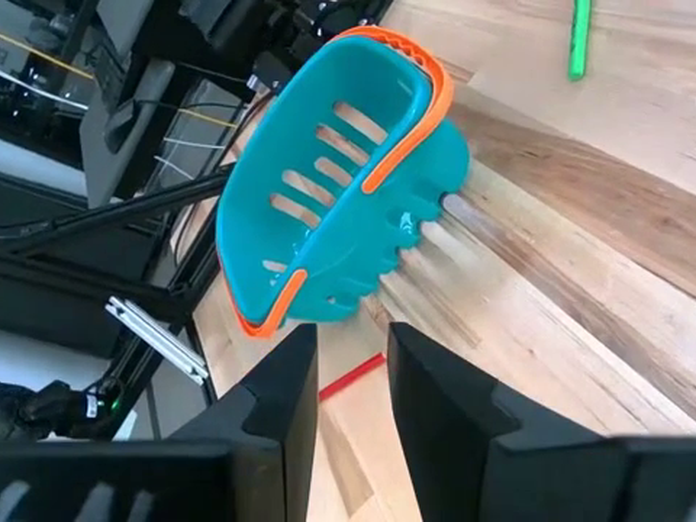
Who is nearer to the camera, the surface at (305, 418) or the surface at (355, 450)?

The surface at (305, 418), by the look of it.

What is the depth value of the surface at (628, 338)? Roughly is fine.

It's roughly 259 millimetres from the lens.

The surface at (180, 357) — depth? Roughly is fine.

I'd estimate 556 millimetres.

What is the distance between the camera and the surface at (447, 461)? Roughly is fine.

I'd estimate 73 millimetres.

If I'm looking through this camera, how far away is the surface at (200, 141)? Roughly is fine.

Approximately 2773 millimetres.

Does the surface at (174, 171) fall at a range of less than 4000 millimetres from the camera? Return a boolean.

true

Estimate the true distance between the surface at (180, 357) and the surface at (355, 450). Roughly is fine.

The distance is about 287 millimetres.

